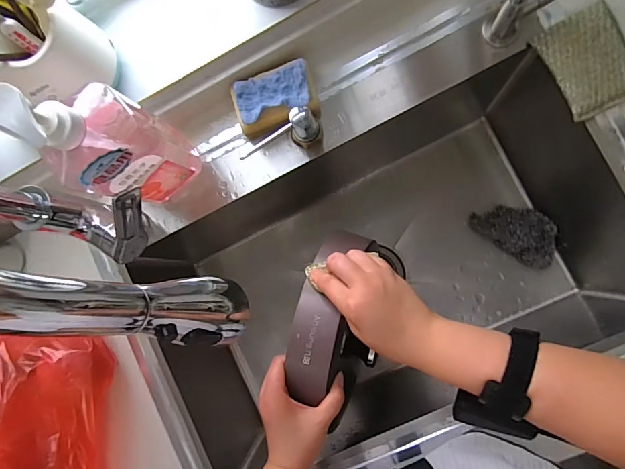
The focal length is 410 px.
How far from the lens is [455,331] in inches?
15.08

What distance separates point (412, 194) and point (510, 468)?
45.0 centimetres

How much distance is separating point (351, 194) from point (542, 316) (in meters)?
0.38

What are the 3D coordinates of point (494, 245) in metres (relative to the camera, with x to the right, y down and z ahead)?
(0.309, 0.021, 0.716)

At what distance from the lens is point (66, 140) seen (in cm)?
34.3

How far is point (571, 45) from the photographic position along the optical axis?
50.8 cm

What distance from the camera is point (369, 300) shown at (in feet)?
1.27

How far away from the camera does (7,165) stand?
0.56 meters

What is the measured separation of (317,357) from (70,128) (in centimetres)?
32.1

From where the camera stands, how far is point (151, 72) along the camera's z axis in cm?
56.8

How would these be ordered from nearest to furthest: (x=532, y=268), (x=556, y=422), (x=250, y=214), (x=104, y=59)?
(x=556, y=422)
(x=104, y=59)
(x=532, y=268)
(x=250, y=214)

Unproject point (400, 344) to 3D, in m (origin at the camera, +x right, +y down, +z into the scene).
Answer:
(0.081, 0.102, 0.380)

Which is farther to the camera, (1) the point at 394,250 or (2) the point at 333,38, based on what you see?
(1) the point at 394,250

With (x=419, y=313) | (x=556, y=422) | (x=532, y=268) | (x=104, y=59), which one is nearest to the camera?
(x=556, y=422)

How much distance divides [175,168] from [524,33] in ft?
1.49

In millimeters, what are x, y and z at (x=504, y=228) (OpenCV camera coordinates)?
(314, -9, 691)

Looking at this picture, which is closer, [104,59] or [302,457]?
[302,457]

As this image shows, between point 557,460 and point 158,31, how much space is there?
731mm

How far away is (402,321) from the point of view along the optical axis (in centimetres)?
38.8

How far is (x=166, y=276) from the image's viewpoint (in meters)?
0.73

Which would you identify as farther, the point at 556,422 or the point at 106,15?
the point at 106,15

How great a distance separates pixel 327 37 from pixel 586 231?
1.511ft

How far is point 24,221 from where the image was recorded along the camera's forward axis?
395 mm
